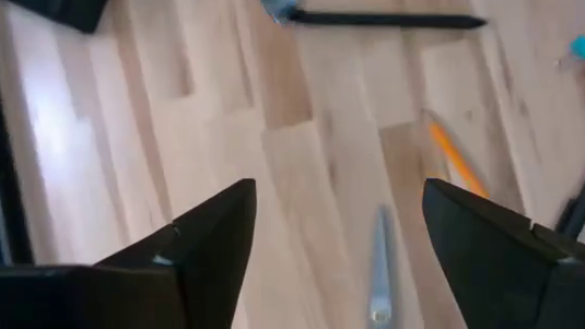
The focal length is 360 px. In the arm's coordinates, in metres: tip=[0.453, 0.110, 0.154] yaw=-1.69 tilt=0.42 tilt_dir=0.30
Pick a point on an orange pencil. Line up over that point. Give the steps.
Orange pencil: pixel (440, 137)
Where the gripper would land: (368, 167)
Error right in the image ≈ 0.052 m
Error up in the image ≈ 0.022 m
Image right, in the arm's axes = (cos(yaw), sin(yaw)) = (cos(-1.69), sin(-1.69)) = (-0.119, -0.993)
Image up, in the arm's axes = (-sin(yaw), cos(yaw)) = (0.993, -0.119)
Move = error right * image right + error up * image up = 0.052 * (-0.119, -0.993) + 0.022 * (0.993, -0.119) = (0.016, -0.054) m
New position = tip + move = (0.453, 0.110) + (0.016, -0.054) = (0.469, 0.056) m
Length of the move = sqrt(0.016^2 + (-0.054)^2) = 0.056 m
Already lined up (within 0.02 m)? 0.056 >= 0.02, so no
